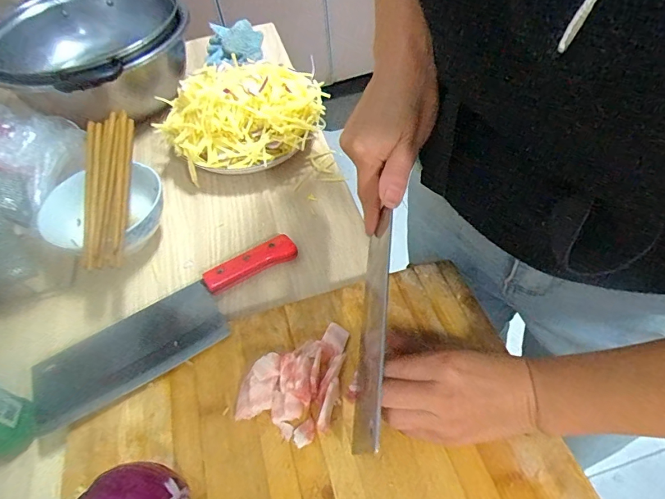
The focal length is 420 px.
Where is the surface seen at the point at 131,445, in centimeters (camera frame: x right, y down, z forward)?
(-15.7, 15.3, 32.7)

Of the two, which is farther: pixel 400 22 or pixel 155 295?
pixel 155 295

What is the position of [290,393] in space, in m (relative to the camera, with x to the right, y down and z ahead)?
(-0.033, 0.111, 0.325)

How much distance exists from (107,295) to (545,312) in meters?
0.435

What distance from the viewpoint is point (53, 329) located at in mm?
417

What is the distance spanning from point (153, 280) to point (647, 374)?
0.428 m

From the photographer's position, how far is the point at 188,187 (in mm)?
529

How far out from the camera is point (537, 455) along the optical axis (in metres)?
0.301

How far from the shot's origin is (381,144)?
0.293 m

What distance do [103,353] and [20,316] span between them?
4.94 inches

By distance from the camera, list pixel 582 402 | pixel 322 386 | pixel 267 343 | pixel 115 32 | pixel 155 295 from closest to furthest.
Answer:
pixel 582 402
pixel 322 386
pixel 267 343
pixel 155 295
pixel 115 32

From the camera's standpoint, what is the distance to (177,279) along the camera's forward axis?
0.442 meters

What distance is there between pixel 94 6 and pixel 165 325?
0.595m

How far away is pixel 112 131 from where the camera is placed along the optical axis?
19.70 inches

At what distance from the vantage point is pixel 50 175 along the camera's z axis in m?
0.466

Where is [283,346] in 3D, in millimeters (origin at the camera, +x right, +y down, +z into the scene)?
(-43, 85, 367)

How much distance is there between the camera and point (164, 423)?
1.099 feet

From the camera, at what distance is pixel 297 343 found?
0.367 metres

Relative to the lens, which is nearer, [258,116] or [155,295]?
[155,295]

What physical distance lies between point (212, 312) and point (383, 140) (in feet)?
0.734

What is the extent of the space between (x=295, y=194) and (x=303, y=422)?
0.915ft

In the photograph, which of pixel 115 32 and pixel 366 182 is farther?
pixel 115 32

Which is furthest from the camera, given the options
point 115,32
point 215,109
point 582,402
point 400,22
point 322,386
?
point 115,32
